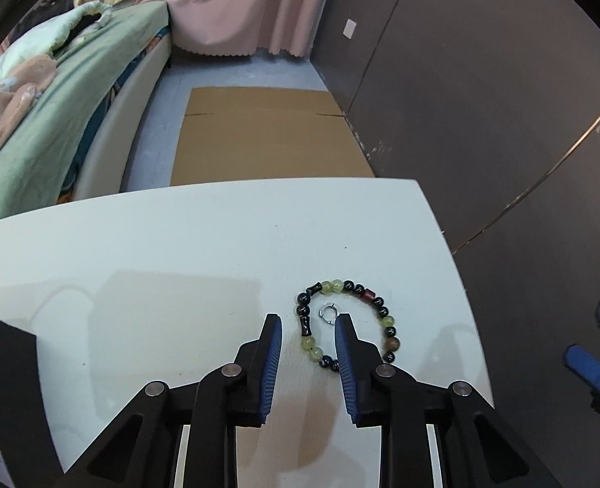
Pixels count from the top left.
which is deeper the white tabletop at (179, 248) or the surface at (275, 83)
The surface at (275, 83).

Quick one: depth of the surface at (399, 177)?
Approximately 72.0 centimeters.

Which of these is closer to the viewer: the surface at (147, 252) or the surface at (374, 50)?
The surface at (147, 252).

